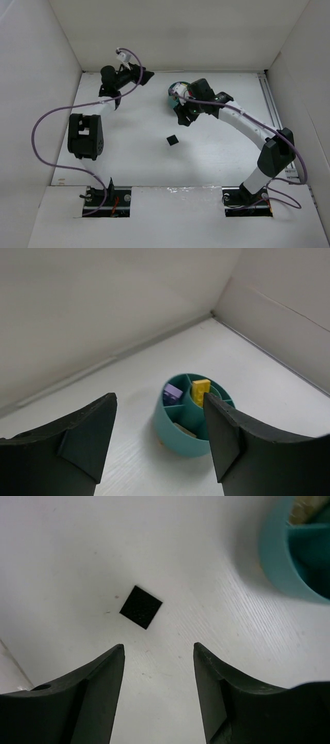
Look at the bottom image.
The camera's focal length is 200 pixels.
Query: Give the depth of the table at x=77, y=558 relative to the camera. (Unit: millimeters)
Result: Looks like 300mm.
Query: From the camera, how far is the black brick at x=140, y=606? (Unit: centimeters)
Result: It's roughly 29.9cm from the lens.
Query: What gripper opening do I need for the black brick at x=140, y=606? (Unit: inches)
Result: Looks like 1.8in.
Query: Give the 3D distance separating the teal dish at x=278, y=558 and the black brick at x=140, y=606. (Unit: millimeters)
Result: Close to 183mm.
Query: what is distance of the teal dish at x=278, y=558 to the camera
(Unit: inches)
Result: Its depth is about 7.9in.
